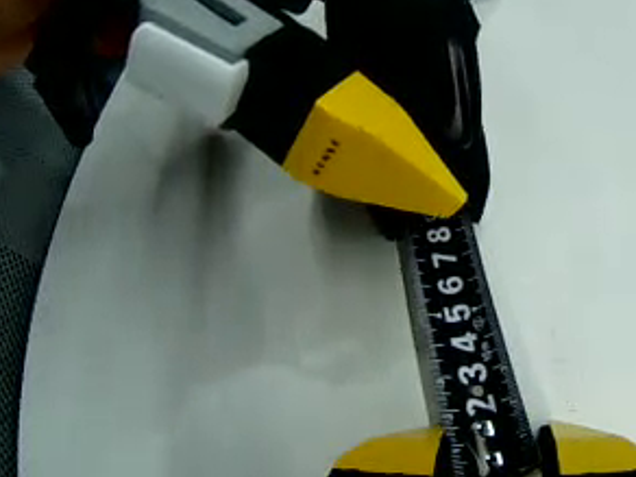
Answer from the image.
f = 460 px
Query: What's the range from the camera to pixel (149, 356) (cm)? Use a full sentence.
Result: The estimated depth of pixel (149, 356) from the camera is 17.5 cm.
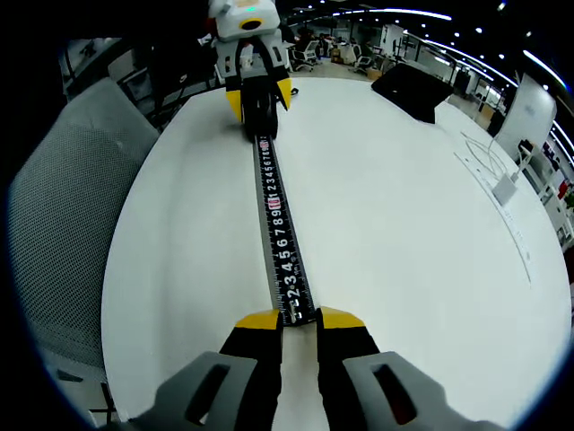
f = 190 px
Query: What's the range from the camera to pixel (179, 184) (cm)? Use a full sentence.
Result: The estimated depth of pixel (179, 184) from the camera is 20.2 cm.
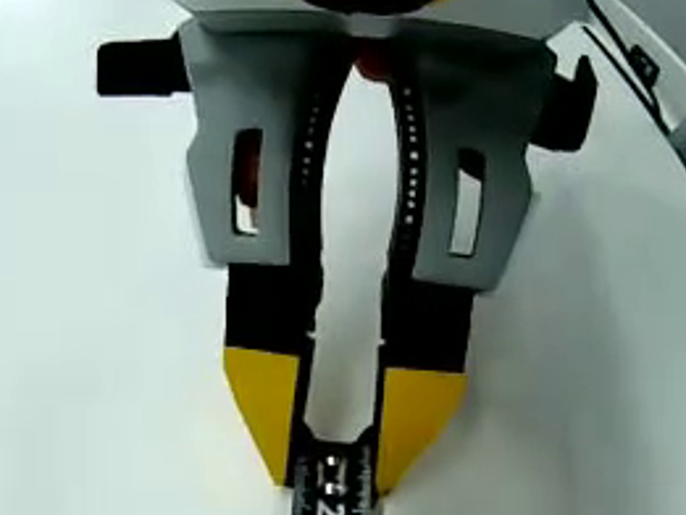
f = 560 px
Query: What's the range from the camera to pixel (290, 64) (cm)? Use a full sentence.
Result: The estimated depth of pixel (290, 64) from the camera is 13.0 cm.
